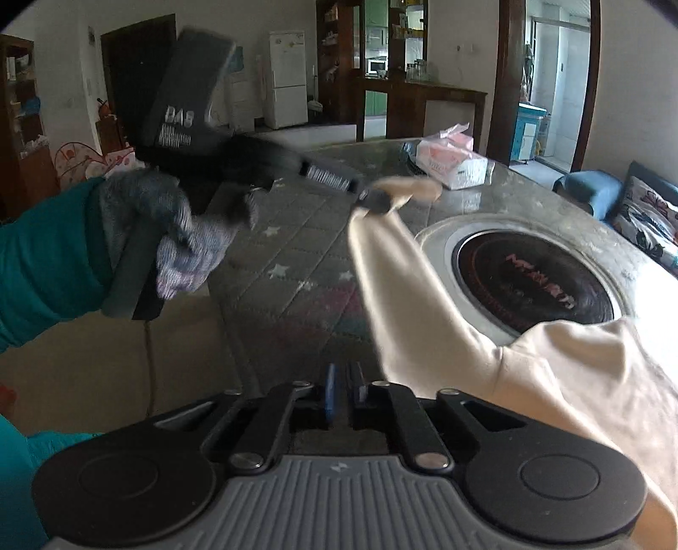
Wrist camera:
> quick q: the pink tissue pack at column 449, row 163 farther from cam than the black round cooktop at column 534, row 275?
Yes
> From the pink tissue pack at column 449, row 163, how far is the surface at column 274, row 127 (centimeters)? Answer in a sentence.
distance from the pink tissue pack at column 449, row 163 to the surface at column 274, row 127 is roughly 353.1 cm
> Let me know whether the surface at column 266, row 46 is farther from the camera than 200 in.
No
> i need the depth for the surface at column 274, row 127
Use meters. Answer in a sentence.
The depth of the surface at column 274, row 127 is 3.390 m.
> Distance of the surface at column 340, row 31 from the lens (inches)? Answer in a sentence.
The depth of the surface at column 340, row 31 is 111.1 in.
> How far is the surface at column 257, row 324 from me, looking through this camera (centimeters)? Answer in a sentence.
The estimated depth of the surface at column 257, row 324 from the camera is 28.8 cm.
